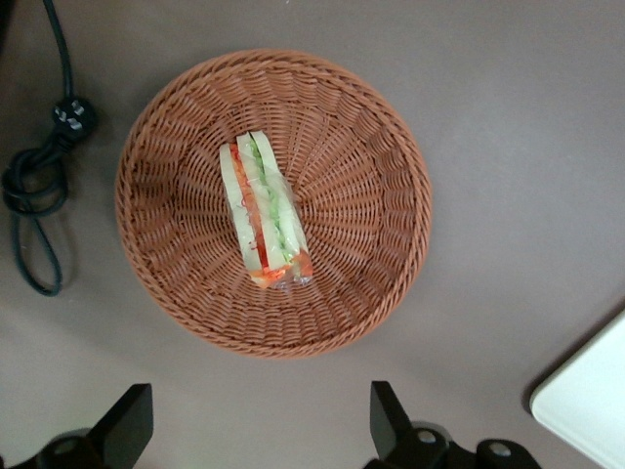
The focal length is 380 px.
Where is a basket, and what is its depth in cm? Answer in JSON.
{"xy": [391, 148], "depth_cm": 34.2}
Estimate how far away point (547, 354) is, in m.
0.448
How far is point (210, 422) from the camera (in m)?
0.491
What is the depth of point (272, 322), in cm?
41.2
